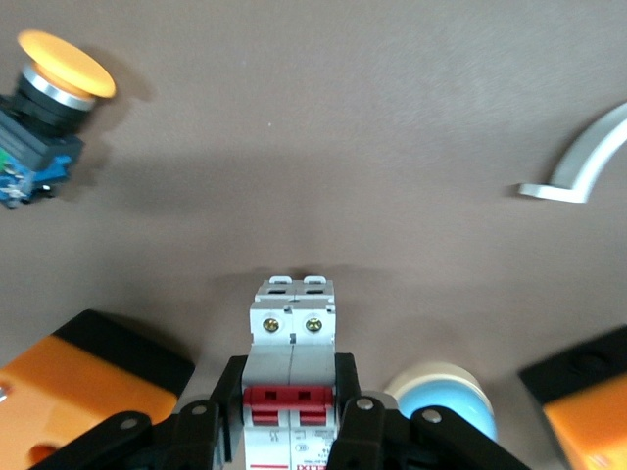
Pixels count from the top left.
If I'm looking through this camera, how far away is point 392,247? about 21.2 cm
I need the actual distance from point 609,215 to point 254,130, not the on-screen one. about 19.6 cm
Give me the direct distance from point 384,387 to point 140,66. about 22.8 cm
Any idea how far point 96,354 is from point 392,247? about 17.0 cm
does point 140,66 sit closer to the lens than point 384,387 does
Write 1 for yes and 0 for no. 1
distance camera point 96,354 about 20.1 cm
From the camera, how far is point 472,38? about 18.2 cm
